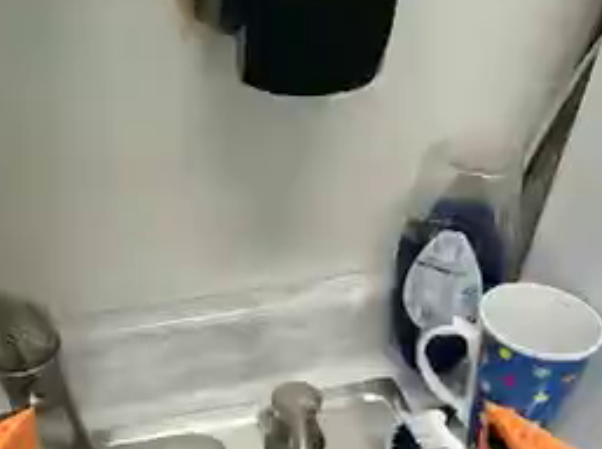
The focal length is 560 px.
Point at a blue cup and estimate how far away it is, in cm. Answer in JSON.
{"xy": [530, 340], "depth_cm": 41.2}
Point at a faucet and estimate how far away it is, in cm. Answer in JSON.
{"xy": [291, 426], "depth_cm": 47.3}
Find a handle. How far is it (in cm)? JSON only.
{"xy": [462, 328], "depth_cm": 43.4}
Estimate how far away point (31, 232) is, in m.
0.440
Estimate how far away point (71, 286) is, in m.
0.479
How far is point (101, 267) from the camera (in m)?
0.475
